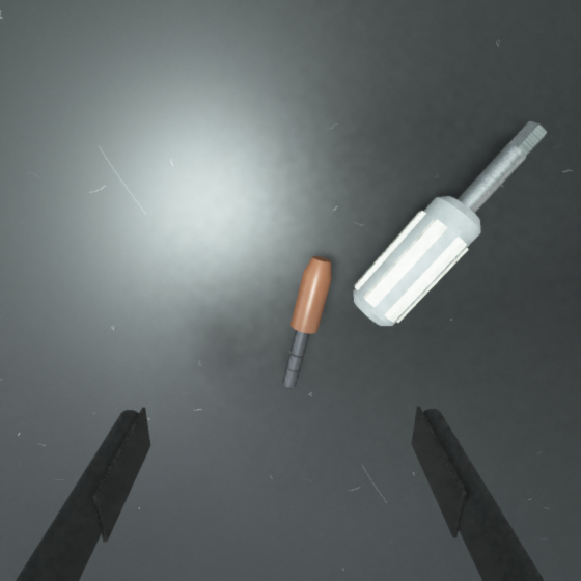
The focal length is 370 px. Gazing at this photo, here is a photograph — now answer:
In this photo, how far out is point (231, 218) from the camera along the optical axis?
15.3 centimetres

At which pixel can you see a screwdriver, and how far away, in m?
(436, 239), 0.134 m

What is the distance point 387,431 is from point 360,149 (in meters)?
0.133

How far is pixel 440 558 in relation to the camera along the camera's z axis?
0.707 ft

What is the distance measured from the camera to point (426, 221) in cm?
13.7

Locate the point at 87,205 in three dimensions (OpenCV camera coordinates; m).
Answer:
(-0.082, -0.034, 0.151)

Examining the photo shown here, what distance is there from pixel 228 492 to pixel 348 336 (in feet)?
0.356

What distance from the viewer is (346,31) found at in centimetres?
13.2

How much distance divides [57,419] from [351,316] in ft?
0.498

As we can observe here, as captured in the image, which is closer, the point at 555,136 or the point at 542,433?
the point at 555,136

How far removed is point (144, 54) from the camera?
0.440ft

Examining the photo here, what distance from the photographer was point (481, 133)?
5.63 inches

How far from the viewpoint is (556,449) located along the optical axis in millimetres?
191

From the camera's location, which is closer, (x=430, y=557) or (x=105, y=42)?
(x=105, y=42)

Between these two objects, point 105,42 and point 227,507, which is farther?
point 227,507

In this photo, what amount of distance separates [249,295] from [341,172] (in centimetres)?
6.4

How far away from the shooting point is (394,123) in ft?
0.465

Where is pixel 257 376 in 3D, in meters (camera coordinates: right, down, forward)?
(-0.015, 0.040, 0.177)

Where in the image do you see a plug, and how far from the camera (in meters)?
(307, 313), 0.154 meters
